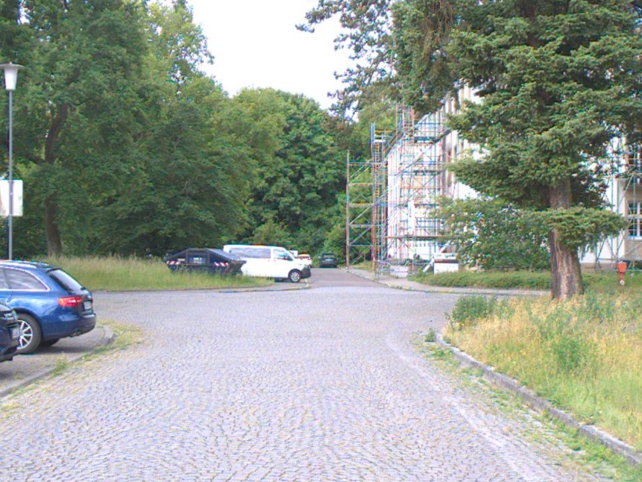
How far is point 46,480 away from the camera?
833cm

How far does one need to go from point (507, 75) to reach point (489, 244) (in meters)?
29.1

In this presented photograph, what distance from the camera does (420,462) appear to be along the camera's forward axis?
9.22 metres

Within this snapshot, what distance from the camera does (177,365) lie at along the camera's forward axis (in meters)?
17.4

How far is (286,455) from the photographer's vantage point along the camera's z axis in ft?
30.5

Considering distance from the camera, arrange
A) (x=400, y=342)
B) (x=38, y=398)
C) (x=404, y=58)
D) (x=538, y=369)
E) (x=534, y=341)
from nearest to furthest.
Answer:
(x=38, y=398)
(x=538, y=369)
(x=534, y=341)
(x=400, y=342)
(x=404, y=58)

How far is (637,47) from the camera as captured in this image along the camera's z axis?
2651 cm

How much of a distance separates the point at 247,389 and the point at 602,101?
1439cm

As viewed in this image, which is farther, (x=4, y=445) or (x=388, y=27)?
(x=388, y=27)

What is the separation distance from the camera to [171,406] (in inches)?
484

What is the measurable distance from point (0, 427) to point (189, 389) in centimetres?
334

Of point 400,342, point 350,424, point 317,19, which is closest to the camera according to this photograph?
point 350,424

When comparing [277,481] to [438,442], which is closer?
[277,481]

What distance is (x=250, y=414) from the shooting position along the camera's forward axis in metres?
11.8

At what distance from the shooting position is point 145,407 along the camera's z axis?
488 inches

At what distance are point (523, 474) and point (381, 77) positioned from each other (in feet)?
72.8

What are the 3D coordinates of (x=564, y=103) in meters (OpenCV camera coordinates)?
(5.40, -2.91, 26.78)

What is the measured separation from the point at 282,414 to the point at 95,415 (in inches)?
72.0

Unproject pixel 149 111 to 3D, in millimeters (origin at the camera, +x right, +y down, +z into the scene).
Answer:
(-10145, -7296, 71265)

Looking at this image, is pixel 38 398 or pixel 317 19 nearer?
pixel 38 398

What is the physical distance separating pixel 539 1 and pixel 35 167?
4959 centimetres

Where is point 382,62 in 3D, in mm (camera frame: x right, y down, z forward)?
(1547, -4327, 30637)

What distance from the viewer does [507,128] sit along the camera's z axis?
2732 centimetres
